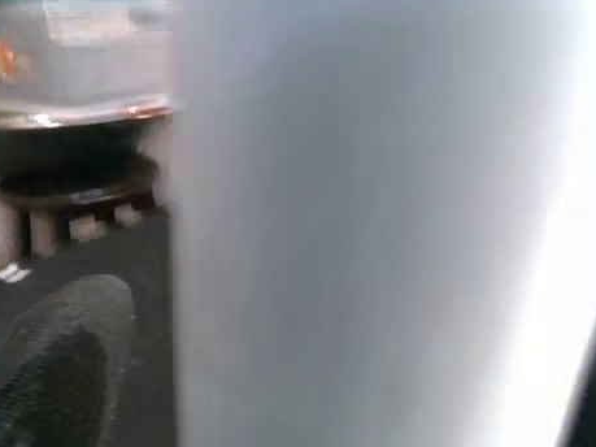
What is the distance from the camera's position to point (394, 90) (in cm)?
4.4

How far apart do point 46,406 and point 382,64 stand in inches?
2.23

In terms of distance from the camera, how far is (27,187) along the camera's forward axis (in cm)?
75.3

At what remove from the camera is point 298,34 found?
4.4 cm

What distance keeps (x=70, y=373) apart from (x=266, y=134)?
1.85 inches

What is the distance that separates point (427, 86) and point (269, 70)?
0.01m

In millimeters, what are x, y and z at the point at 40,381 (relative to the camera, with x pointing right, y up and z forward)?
(-33, -20, 64)

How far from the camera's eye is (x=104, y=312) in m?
0.08

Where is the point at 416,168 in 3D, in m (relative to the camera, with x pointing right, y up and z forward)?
(0.010, 0.005, 0.045)

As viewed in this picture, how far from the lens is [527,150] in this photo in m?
0.05

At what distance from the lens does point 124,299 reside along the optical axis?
0.09 m

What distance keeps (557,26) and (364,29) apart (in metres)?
0.02

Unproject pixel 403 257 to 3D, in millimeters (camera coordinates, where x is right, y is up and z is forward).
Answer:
(9, -3, 47)

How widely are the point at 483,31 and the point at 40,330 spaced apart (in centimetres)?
6.4

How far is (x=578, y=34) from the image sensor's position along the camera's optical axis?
4.8cm

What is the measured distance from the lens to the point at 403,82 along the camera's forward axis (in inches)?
1.74

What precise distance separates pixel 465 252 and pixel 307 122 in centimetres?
1.8

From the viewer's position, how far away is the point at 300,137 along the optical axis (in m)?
0.04
